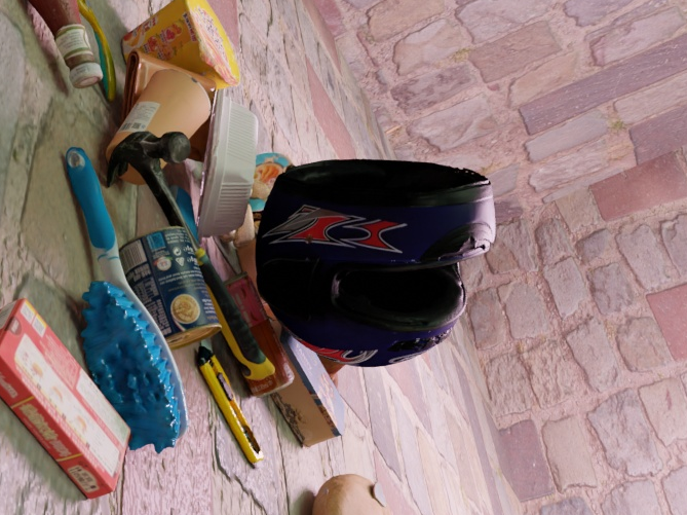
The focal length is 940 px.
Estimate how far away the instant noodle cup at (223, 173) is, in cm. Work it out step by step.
Opposite edges: (228, 96), (211, 237)
Actual size parallel to the image plane ≈ 17.9 cm
Size in the image = sqrt((228 - 211)^2 + (237 - 96)^2) = 142 px
Distance from the camera = focal length * actual size / size in the image = 940 * 17.9 / 142 = 118.5 cm
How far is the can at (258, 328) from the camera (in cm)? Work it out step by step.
Opposite edges: (232, 278), (274, 393)
Actual size parallel to the image plane ≈ 15.0 cm
Size in the image = sqrt((274 - 232)^2 + (393 - 278)^2) = 122 px
Distance from the camera = focal length * actual size / size in the image = 940 * 15.0 / 122 = 115.6 cm
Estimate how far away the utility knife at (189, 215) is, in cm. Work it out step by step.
Opposite edges: (174, 184), (218, 330)
Actual size parallel to the image plane ≈ 17.8 cm
Size in the image = sqrt((218 - 174)^2 + (330 - 184)^2) = 152 px
Distance from the camera = focal length * actual size / size in the image = 940 * 17.8 / 152 = 110.1 cm
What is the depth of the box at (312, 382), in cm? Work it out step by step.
Opposite edges: (281, 333), (342, 434)
Actual size parallel to the image plane ≈ 15.7 cm
Size in the image = sqrt((342 - 281)^2 + (434 - 333)^2) = 118 px
Distance from the camera = focal length * actual size / size in the image = 940 * 15.7 / 118 = 125.1 cm
